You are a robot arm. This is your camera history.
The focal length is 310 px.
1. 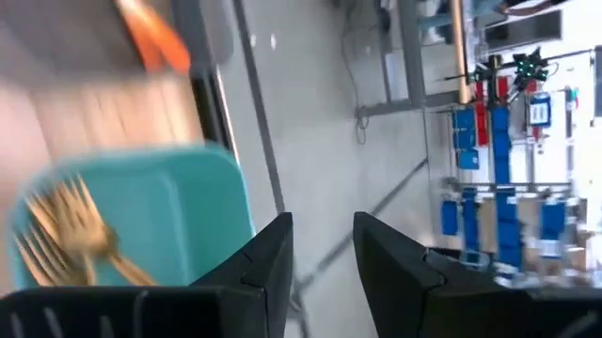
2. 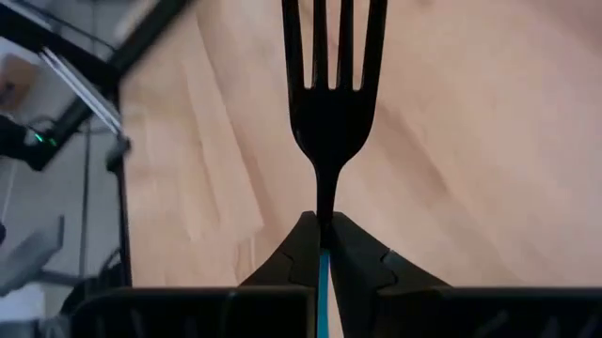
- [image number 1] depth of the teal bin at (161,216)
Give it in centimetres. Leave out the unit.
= 26.9
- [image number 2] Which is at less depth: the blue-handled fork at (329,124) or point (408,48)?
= blue-handled fork at (329,124)
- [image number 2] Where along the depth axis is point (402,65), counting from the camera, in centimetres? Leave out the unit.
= 24.1
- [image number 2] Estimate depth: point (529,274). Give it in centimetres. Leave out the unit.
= 16.0
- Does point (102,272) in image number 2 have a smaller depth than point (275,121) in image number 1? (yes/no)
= yes
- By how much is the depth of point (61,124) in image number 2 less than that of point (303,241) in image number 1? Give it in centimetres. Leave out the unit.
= 132.6
